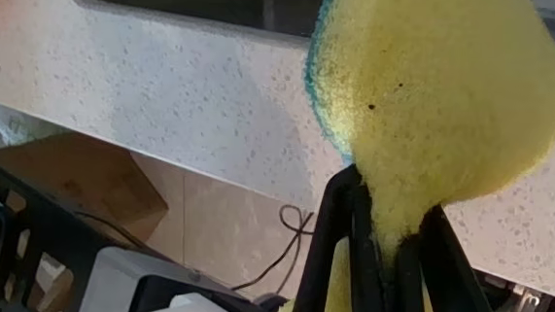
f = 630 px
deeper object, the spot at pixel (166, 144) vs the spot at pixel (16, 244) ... spot at pixel (16, 244)
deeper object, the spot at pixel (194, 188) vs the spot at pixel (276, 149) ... spot at pixel (194, 188)
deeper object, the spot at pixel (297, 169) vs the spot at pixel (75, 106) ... spot at pixel (75, 106)
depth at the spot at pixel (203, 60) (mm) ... 417
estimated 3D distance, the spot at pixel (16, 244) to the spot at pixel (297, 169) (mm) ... 354
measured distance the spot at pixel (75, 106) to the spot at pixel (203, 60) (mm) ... 147
